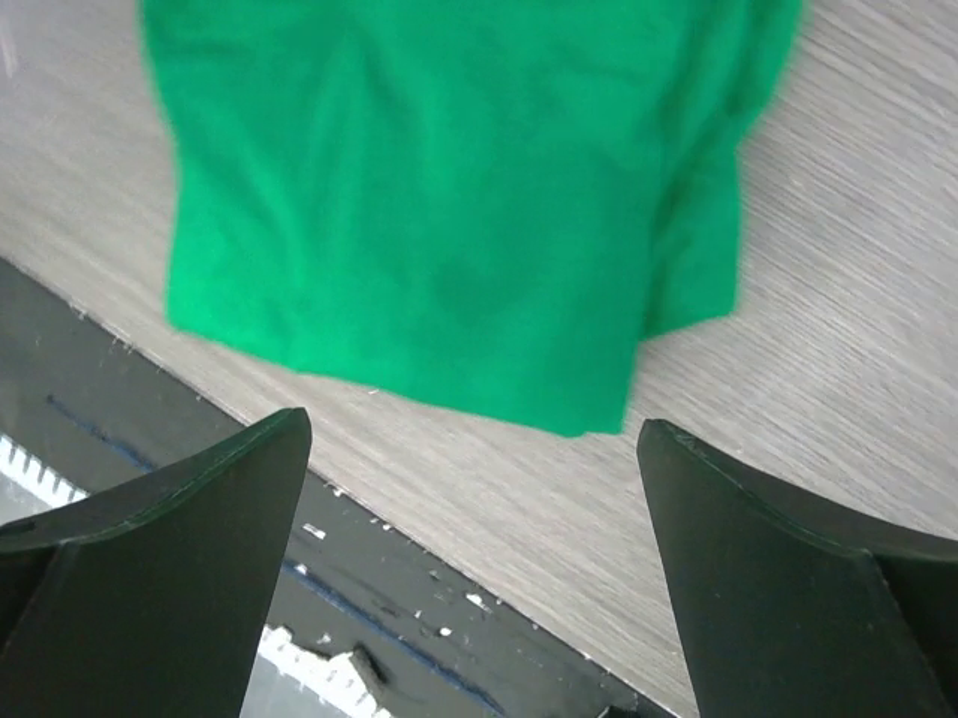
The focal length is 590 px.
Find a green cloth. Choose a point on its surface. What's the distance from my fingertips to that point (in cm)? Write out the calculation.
Where the fingertips would meet: pixel (470, 429), depth ≈ 14.9 cm
Green cloth: pixel (451, 202), depth ≈ 21.6 cm
Ahead = object depth - fingertip depth = 21.6 - 14.9 = 6.7 cm
Right of the fingertips ≈ -0.8 cm
Down from the fingertips ≈ -7.5 cm
Distance = sqrt(ahead^2 + right^2 + down^2) = sqrt(6.7^2 + (-0.8)^2 + (-7.5)^2) = 10.1 cm
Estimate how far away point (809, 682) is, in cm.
7.5
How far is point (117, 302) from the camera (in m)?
0.30
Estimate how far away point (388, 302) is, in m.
0.23
